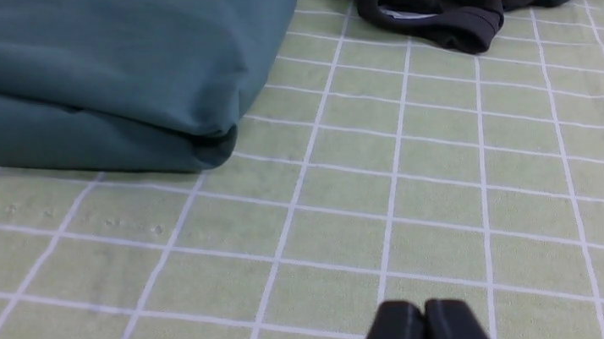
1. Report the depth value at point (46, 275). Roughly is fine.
The depth is 35 cm.
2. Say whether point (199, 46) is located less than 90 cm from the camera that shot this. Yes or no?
Yes
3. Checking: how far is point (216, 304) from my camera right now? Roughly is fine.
Close to 33 cm.
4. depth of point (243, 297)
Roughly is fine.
About 34 cm from the camera.
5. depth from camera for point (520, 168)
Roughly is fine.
The camera is 43 cm from point (520, 168).
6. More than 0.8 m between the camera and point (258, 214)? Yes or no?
No
